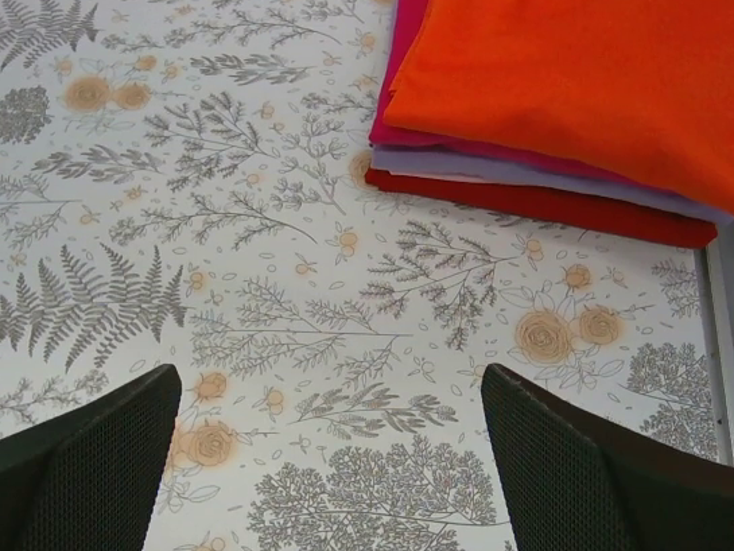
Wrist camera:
Q1. If the image were mistakenly rotated a full 360 degrees, which side of centre would the orange tee at (635, 80) land on, right or left?
A1. Right

Q2. Suppose the image is mirrored across its vertical midline. Is the orange tee at (635, 80) then left or right of centre?
A2. Left

